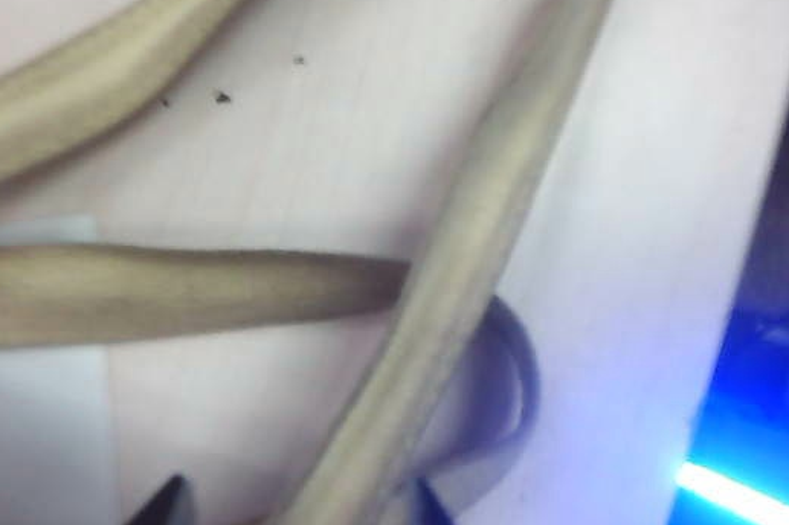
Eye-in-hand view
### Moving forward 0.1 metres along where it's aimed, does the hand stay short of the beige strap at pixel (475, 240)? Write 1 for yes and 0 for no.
0

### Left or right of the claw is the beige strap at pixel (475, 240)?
right

